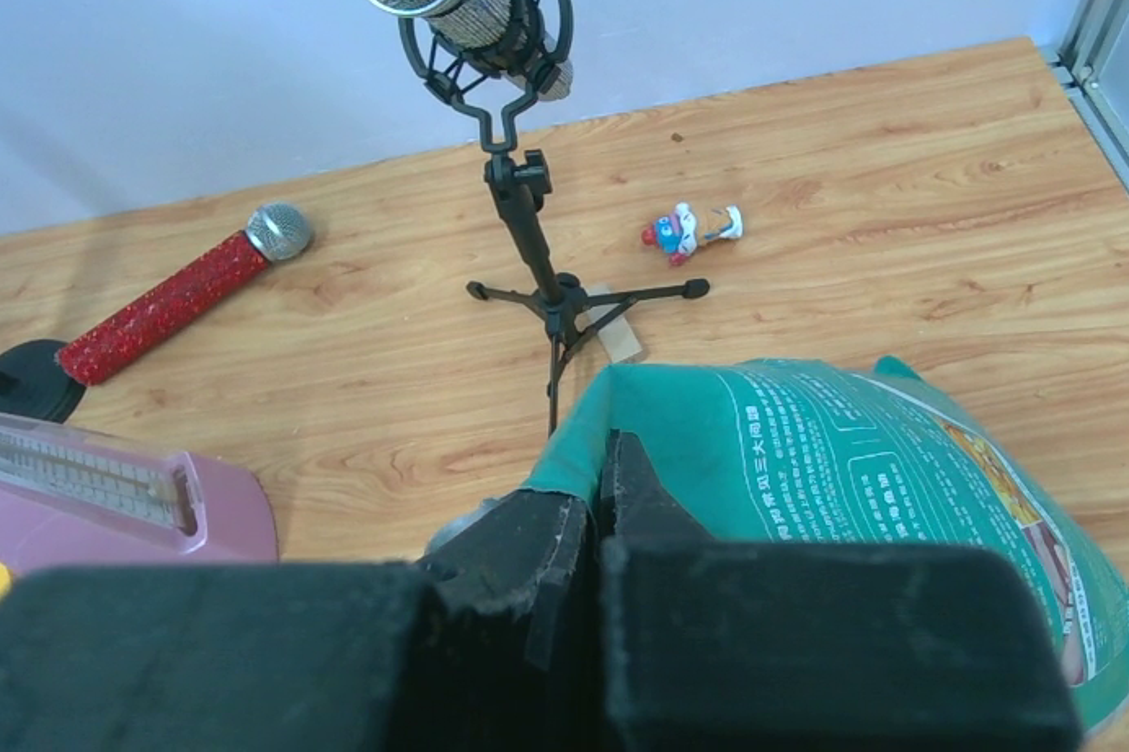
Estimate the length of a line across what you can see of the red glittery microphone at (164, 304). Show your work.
Physical size ≈ 23.3 cm
Edge pixels: (64, 371), (302, 215)
Size in pixels = √((302 - 64)² + (371 - 215)²) = 285 px
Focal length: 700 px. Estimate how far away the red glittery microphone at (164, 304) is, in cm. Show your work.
Depth = focal length × physical size / size in pixels = 700 × 23.3 / 285 = 57.2 cm
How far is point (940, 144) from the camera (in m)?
0.599
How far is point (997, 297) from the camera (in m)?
0.516
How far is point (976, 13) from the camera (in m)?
0.626
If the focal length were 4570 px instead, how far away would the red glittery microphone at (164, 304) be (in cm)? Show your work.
Depth = focal length × physical size / size in pixels = 4570 × 23.3 / 285 = 373.6 cm
